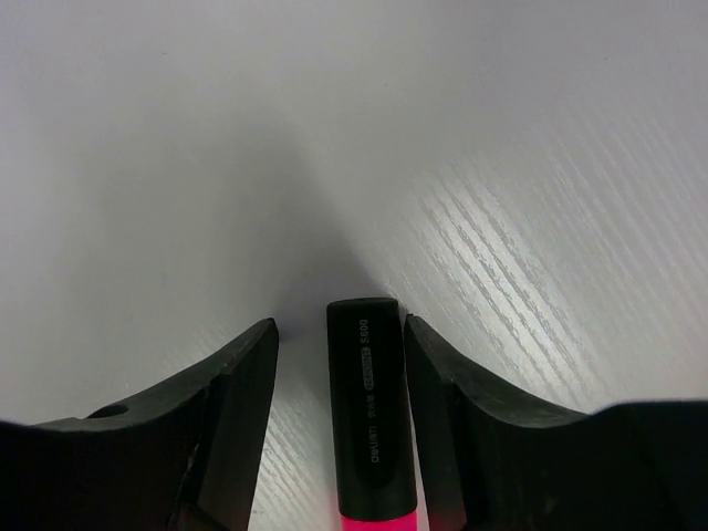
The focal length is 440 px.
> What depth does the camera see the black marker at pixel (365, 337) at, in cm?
about 13.6 cm
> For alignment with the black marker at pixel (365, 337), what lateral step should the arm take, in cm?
right: 0.8 cm
